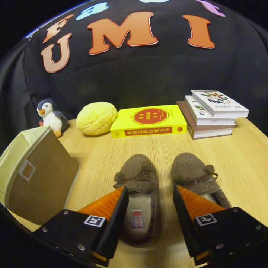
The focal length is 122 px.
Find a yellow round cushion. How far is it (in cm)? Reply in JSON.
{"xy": [96, 118], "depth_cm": 37.8}
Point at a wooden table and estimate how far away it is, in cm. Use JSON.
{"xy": [244, 167], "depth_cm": 24.8}
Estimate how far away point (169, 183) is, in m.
0.249
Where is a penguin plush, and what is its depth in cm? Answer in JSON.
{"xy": [50, 116], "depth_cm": 42.5}
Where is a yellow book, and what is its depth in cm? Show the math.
Location: (150, 121)
Endpoints: (112, 123), (184, 118)
Span in pixels = sqrt((184 - 112)**2 + (123 - 118)**2) = 72 px
True span ~ 25.6 cm
Distance from the camera = focal length * true span / span in pixels = 122 * 25.6 / 72 = 43.4 cm
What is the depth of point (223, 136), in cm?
37.5
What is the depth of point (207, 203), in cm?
9.2
